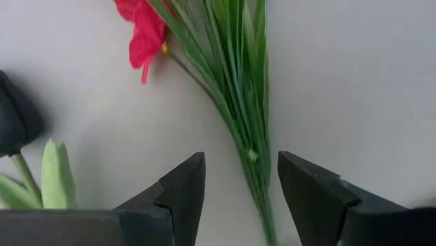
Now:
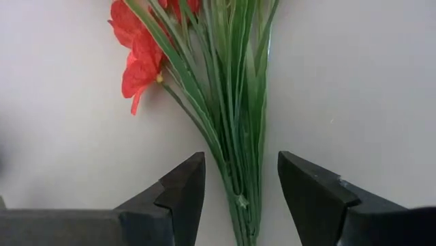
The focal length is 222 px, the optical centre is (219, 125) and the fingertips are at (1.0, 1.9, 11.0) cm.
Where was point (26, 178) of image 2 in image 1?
[66, 143]
